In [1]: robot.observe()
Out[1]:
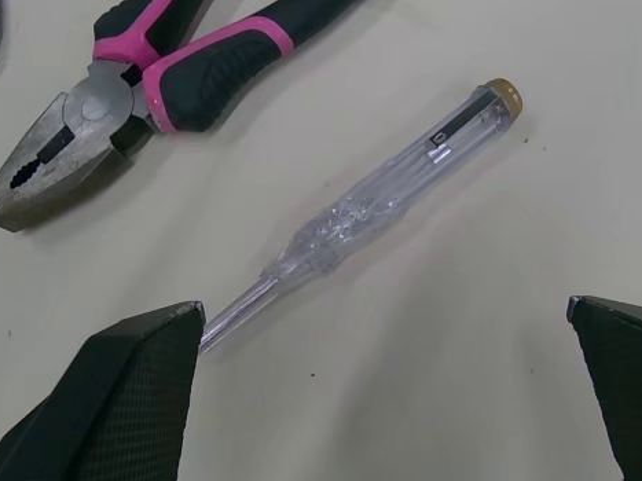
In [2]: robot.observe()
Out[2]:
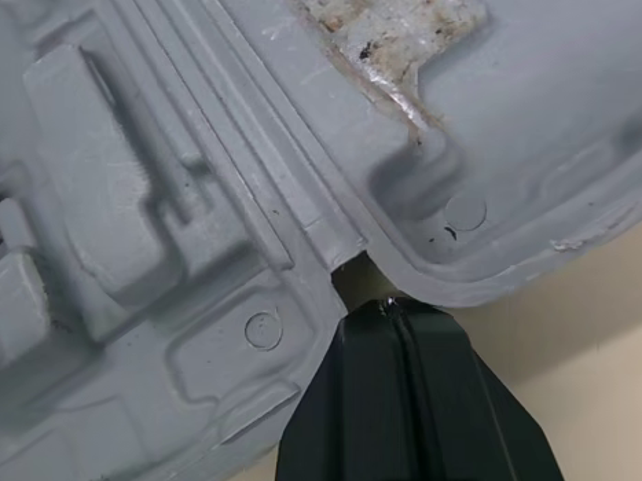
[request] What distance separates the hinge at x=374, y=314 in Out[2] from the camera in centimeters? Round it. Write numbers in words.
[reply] nine centimetres
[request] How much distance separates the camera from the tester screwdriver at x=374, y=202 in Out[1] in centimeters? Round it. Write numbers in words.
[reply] fifteen centimetres
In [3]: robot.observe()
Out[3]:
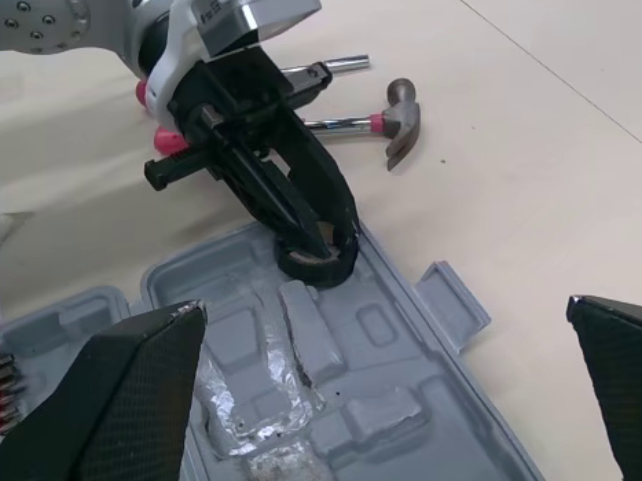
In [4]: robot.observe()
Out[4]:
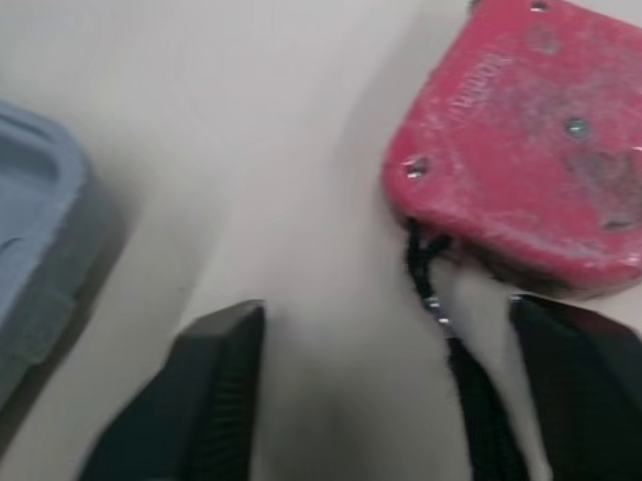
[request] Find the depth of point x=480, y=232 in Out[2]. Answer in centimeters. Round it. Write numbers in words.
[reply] ten centimetres
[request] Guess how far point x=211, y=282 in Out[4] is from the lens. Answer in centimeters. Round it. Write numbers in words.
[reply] eleven centimetres
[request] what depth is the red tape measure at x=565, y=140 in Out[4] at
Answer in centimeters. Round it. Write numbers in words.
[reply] ten centimetres
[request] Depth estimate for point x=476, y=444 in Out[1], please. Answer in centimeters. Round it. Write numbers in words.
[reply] thirteen centimetres
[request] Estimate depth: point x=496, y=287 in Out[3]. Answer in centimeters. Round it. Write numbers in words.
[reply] twenty-eight centimetres
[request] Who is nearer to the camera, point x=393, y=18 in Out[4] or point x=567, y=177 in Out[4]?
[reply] point x=567, y=177 in Out[4]
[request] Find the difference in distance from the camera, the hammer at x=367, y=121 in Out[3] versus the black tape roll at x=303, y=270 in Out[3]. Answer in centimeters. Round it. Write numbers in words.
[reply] nine centimetres
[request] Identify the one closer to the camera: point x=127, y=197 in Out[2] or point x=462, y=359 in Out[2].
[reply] point x=462, y=359 in Out[2]
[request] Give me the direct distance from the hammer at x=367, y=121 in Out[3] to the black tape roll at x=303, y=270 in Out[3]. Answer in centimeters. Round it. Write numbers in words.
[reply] thirteen centimetres
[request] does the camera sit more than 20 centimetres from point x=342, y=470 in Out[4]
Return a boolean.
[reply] false
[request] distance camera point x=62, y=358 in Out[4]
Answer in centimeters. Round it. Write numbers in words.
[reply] ten centimetres
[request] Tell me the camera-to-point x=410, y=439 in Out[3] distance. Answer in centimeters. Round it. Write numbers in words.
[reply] twenty-three centimetres
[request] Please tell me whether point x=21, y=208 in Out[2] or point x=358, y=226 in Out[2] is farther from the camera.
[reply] point x=21, y=208 in Out[2]
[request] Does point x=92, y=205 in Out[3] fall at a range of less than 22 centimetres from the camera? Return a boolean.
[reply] false
